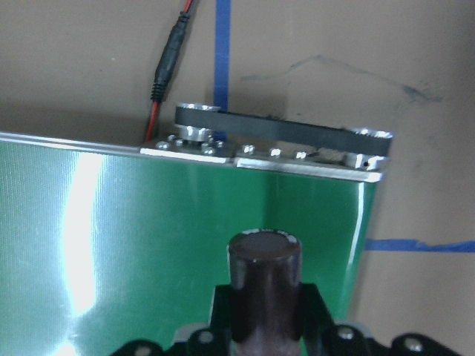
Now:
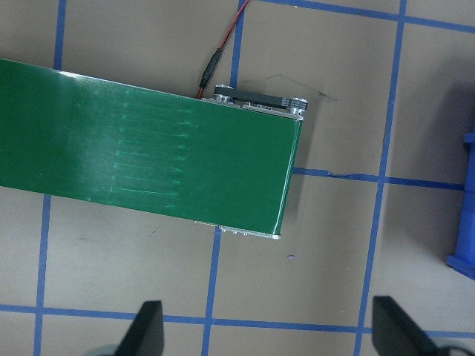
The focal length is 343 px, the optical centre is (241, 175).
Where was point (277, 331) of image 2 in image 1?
out of view
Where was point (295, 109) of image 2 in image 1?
[359, 156]
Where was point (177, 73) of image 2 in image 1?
[105, 75]
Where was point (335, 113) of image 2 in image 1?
[437, 127]
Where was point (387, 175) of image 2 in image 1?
out of view
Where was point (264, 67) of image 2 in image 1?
[284, 45]
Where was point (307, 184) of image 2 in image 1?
[376, 266]
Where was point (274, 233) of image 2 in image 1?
out of view
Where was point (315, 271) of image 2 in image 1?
out of view
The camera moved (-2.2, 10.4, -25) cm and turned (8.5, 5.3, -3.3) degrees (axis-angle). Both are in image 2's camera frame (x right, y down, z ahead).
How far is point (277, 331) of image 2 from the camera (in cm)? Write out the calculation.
In image 1: out of view, so can't triangulate
Estimated depth ≈ 53.0 cm
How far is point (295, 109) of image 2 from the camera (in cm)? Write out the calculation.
In image 1: (359, 156)
Lens distortion: small
Corrected for the turn = (359, 156) rotated by (-8.5, -5.3, 3.3) degrees = (324, 213)
Shift in y = 213 - 109 = 104 px
Pixels from centre = 213 - 175 = 38 px
Depth = (focal length · move down - pixels from centre · move ahead) / shift = (343 · 10.4 - 38 · (-25)) / 104 = (3567.2 - (-950)) / 104 = 4517.2 / 104 = 43.4 cm
